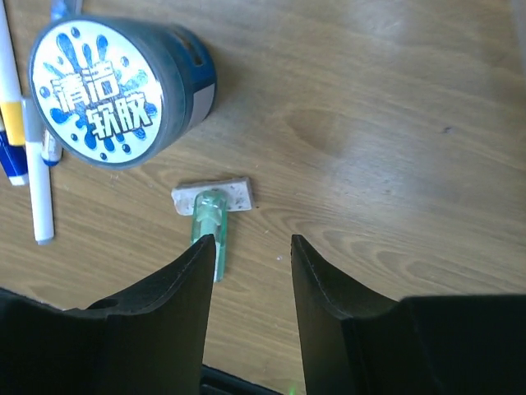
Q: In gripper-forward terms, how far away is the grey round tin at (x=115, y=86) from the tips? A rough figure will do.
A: 4 cm
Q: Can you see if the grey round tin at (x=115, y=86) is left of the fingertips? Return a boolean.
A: true
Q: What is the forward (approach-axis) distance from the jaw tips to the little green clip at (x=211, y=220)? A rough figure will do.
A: 5 cm
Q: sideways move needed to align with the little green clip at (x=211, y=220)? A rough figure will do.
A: 3 cm left
